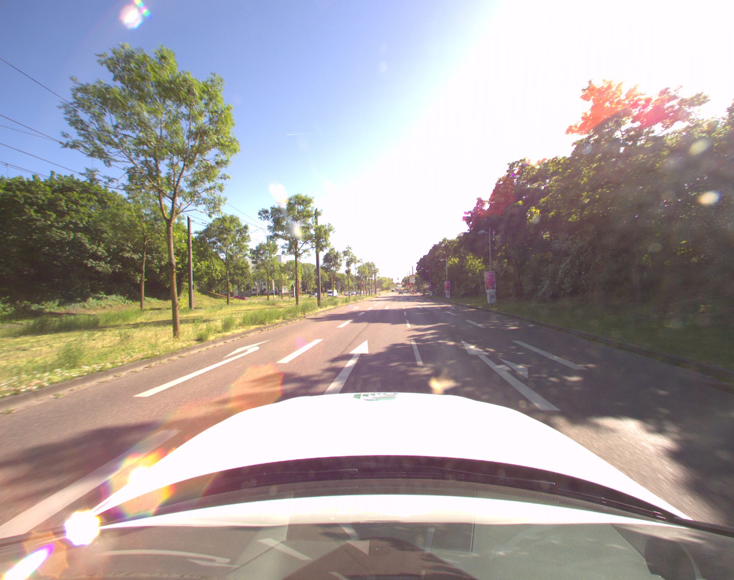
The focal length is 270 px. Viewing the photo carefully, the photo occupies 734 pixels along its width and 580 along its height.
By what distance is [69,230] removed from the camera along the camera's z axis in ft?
76.4

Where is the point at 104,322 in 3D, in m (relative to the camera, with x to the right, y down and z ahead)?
(-13.51, 1.69, 13.83)

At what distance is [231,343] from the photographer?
325 inches

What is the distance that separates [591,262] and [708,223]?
294 inches

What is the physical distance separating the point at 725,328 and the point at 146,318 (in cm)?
2483

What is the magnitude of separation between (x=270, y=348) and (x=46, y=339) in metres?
8.11

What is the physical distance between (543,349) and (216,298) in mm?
53924

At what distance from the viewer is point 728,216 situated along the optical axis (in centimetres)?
854

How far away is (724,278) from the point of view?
396 inches

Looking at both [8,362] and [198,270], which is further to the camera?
[198,270]

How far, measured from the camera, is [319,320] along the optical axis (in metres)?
14.6

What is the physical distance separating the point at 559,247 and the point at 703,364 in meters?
19.2

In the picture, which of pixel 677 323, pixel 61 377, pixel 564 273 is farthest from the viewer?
pixel 564 273

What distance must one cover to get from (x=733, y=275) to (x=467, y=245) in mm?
16078

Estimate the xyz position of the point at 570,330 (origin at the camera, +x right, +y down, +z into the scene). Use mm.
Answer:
(6771, 1436, 9392)

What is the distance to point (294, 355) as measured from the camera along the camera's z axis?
258 inches

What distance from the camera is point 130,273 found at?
99.6ft

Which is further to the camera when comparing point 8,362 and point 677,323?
point 677,323

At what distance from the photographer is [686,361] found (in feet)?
17.3

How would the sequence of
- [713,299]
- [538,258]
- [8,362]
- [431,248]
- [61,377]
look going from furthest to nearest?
[431,248], [538,258], [713,299], [8,362], [61,377]

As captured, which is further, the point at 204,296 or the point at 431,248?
the point at 431,248

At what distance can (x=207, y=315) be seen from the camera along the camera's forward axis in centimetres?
1811

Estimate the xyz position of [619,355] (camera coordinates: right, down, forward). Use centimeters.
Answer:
(552, 147, 612)
